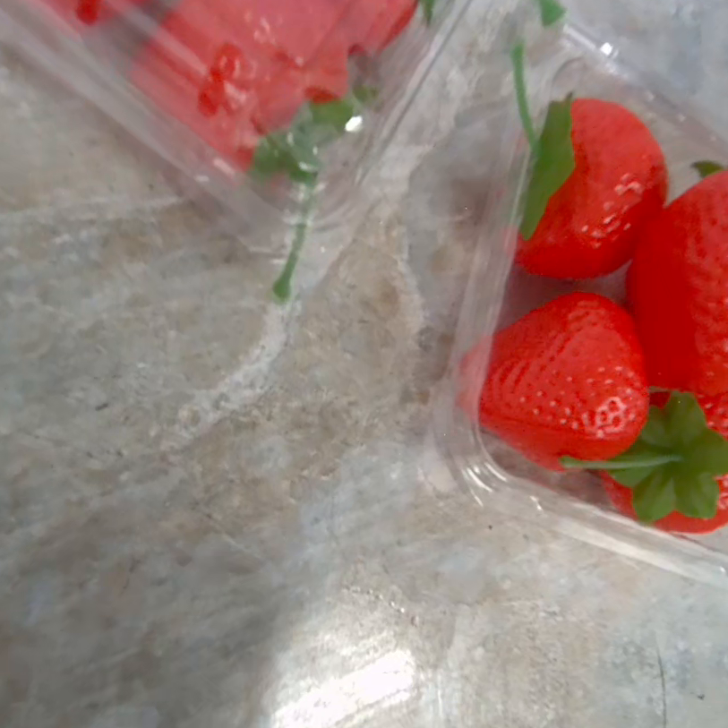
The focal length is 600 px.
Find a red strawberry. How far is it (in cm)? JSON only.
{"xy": [565, 379], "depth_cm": 13.3}
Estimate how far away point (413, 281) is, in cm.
15.7
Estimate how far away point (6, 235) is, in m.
0.124
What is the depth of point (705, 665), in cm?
18.4
